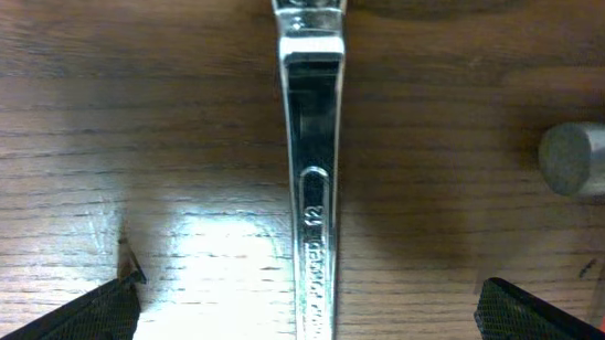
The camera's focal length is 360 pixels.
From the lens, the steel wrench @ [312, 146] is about 0.072 metres away.
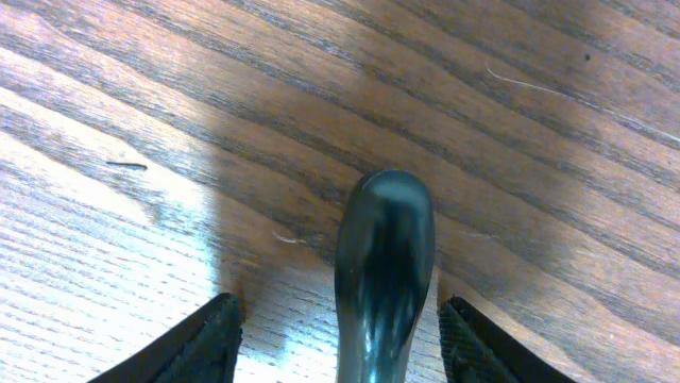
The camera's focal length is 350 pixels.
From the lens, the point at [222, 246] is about 0.095 metres away.
